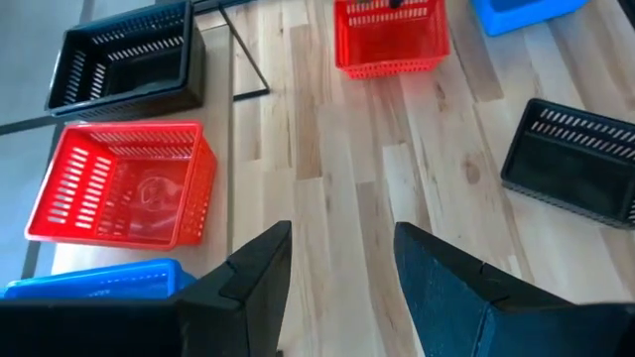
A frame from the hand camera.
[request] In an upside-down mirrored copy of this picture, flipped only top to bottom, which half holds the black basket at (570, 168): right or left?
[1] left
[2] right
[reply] 2
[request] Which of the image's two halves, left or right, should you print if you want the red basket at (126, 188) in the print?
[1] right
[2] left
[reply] 2
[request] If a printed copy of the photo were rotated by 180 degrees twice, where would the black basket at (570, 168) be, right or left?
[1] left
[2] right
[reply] 2
